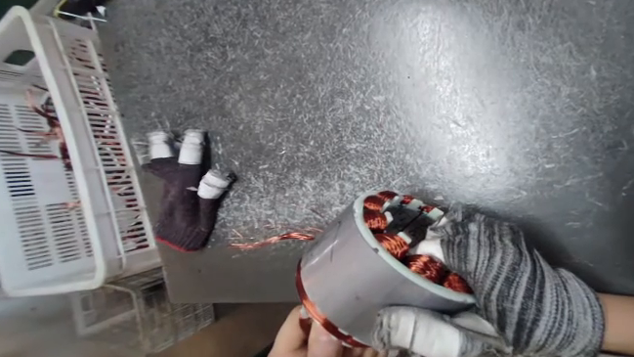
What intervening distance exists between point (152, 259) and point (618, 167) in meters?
0.661

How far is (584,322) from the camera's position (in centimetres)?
13.9

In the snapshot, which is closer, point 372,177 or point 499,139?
point 499,139

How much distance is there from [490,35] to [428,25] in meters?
0.054

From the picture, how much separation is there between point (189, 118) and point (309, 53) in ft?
0.670

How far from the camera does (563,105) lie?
0.186 metres

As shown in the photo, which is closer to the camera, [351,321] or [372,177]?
[351,321]

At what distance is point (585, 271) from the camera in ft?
0.622

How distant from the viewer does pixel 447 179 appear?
0.244m

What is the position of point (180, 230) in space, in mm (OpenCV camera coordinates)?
(-159, 83, 435)

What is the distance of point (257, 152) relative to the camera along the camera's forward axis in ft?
1.228

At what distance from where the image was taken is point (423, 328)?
140 mm

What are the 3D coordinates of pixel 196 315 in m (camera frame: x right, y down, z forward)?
(-0.569, 0.910, 1.790)

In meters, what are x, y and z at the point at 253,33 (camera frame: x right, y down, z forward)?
(-0.065, -0.208, 0.354)

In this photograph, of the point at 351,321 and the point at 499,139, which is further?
the point at 499,139

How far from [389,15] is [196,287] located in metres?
0.486

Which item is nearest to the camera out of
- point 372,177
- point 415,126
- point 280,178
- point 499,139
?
point 499,139

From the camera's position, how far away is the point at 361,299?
0.548 ft

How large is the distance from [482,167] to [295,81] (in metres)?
0.220

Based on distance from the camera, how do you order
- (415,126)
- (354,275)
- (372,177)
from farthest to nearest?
(372,177) > (415,126) > (354,275)

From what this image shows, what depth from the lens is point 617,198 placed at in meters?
0.172

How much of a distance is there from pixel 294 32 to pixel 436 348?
1.180ft

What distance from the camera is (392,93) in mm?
265
